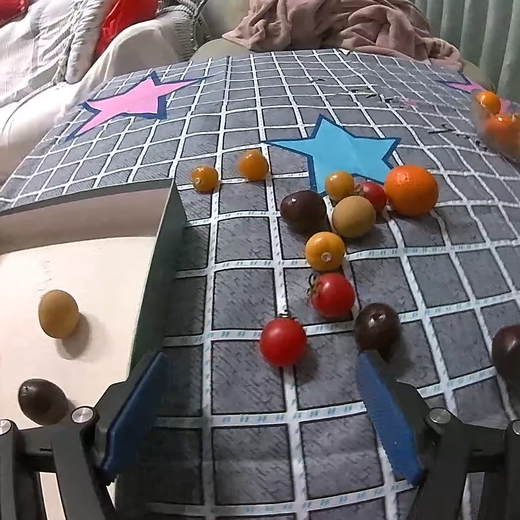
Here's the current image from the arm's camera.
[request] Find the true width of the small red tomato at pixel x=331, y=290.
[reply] Roughly 2.2cm.
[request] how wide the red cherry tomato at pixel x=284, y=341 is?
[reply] Roughly 2.1cm.
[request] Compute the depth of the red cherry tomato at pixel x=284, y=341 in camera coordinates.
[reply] Roughly 13.2cm.
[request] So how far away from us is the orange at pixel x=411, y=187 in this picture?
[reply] Roughly 17.7cm.
